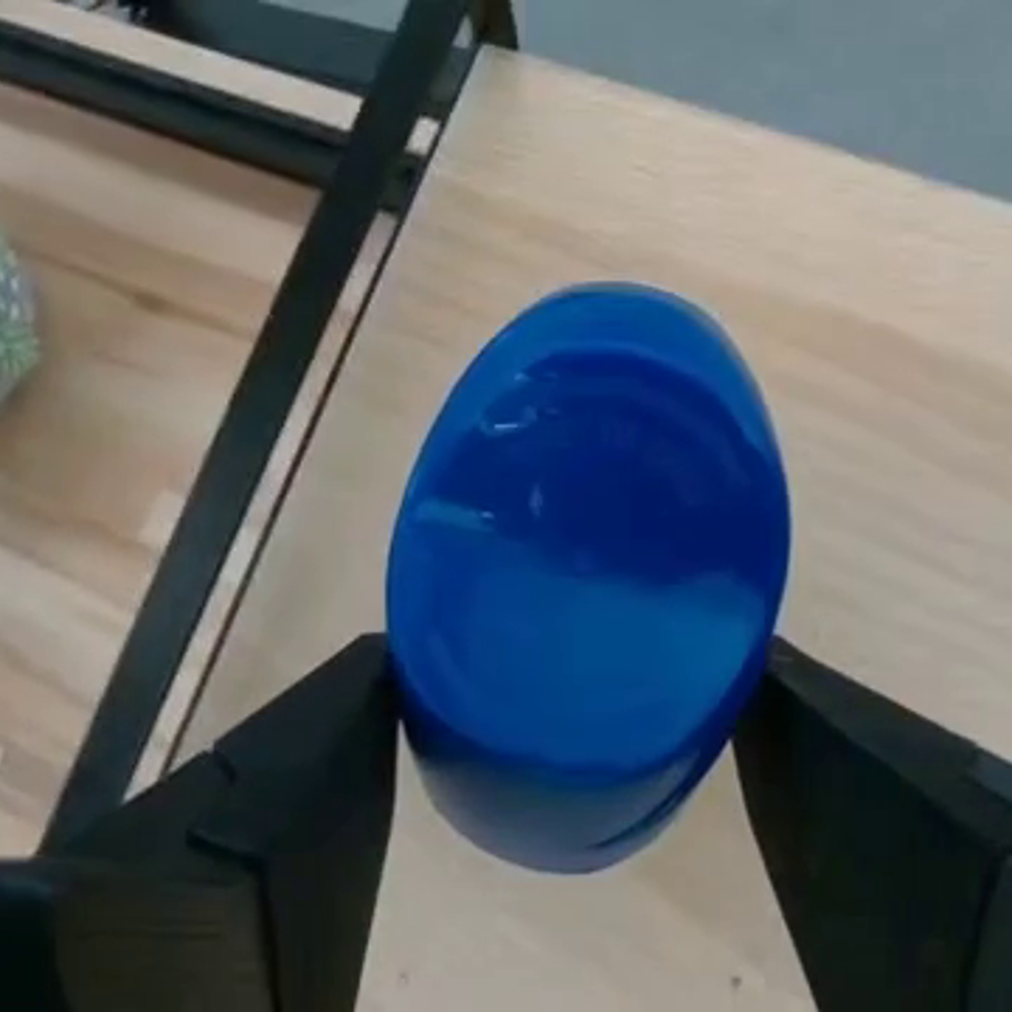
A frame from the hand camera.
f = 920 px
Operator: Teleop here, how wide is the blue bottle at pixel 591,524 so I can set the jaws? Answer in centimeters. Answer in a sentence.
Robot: In reality, the blue bottle at pixel 591,524 is 3.9 cm wide.
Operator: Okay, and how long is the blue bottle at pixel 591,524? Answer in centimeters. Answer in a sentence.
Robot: The maximum extent of the blue bottle at pixel 591,524 is roughly 6.5 cm.
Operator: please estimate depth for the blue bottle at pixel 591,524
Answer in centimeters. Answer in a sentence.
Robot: The blue bottle at pixel 591,524 sits 9.1 cm from the camera.
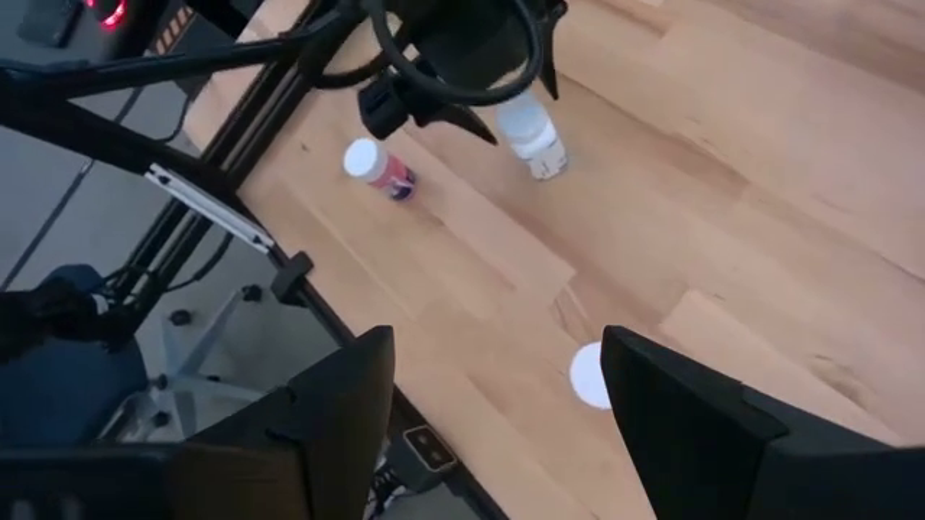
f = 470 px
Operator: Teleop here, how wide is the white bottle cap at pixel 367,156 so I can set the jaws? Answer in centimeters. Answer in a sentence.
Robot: In reality, the white bottle cap at pixel 367,156 is 4.0 cm wide.
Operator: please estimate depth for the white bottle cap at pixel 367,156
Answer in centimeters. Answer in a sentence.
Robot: The white bottle cap at pixel 367,156 sits 43.1 cm from the camera.
